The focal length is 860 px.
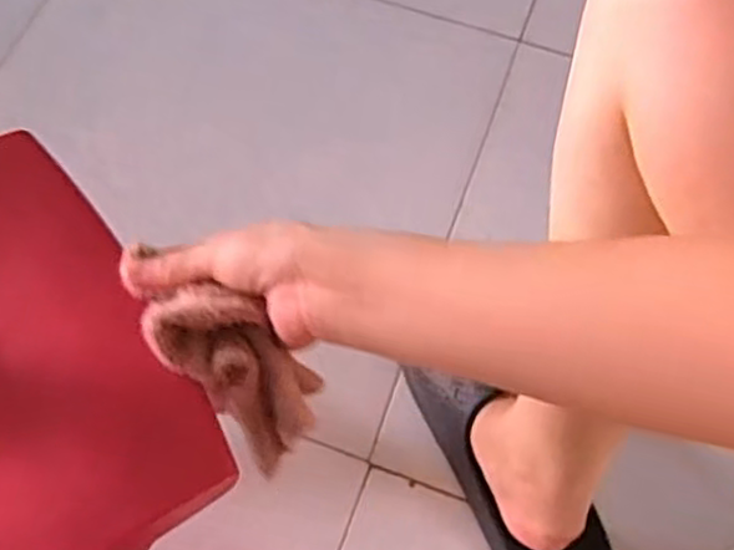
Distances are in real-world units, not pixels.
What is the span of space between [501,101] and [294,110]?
223mm

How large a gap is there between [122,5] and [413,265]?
26.82 inches

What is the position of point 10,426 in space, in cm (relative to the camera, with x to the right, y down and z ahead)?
(-19.6, 8.3, 45.2)

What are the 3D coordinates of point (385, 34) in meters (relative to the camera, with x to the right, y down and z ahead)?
(0.019, -0.271, 0.980)

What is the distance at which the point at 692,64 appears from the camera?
1.275ft

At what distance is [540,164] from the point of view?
2.995 ft

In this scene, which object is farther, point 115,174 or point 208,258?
point 115,174

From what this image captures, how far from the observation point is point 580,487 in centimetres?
64.7

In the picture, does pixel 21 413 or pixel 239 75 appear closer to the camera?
pixel 21 413

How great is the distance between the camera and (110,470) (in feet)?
1.431

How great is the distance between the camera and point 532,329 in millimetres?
398

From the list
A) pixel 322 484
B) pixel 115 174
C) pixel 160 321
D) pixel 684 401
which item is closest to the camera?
pixel 684 401

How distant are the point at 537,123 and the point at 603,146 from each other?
0.499 m

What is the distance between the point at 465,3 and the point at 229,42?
279 mm

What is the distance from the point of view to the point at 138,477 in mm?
433

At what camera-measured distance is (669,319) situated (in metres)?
0.371

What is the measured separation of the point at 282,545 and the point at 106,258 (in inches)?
12.39

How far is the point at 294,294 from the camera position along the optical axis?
17.32 inches

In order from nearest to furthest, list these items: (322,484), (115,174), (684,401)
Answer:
(684,401) → (322,484) → (115,174)

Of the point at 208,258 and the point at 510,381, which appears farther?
the point at 208,258

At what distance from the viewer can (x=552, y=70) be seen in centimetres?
97.4

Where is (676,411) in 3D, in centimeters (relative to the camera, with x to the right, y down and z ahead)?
(12.8, 5.7, 37.3)

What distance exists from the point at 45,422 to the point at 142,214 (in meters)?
0.406
